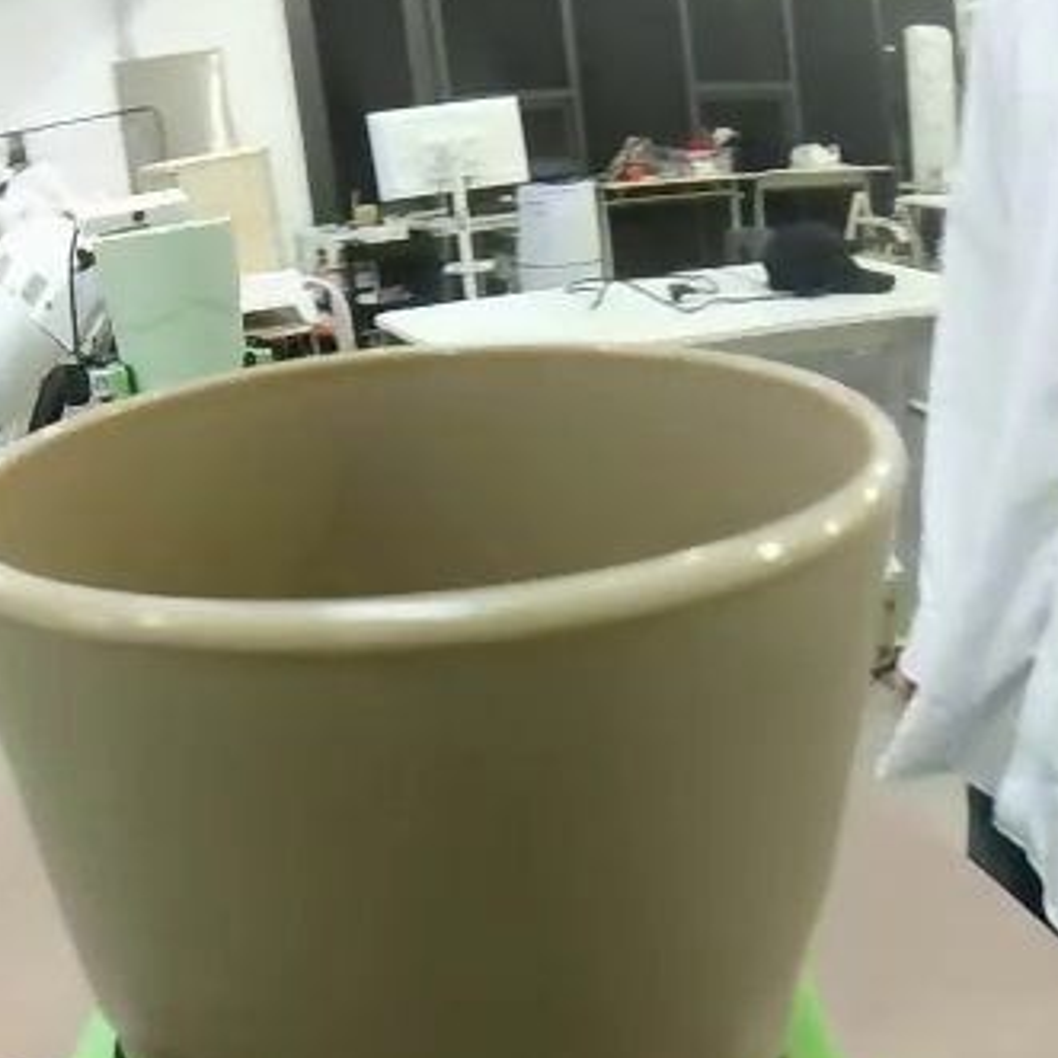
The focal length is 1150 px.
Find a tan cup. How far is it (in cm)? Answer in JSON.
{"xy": [423, 685], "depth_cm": 6.1}
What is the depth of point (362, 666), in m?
0.06
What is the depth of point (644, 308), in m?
2.02
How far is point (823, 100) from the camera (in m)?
6.66
